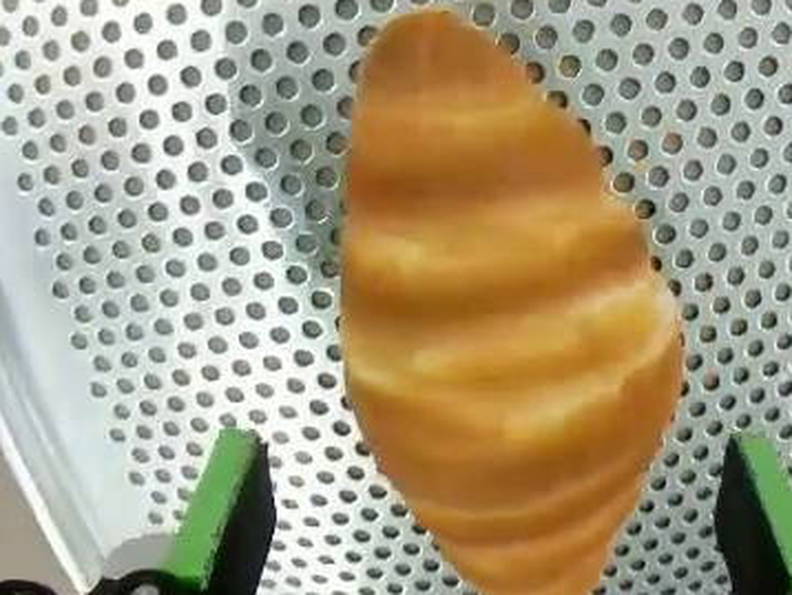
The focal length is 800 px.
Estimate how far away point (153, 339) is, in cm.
18.2
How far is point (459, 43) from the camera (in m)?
0.144
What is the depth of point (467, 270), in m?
0.139
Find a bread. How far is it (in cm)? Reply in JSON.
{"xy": [509, 319], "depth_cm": 13.8}
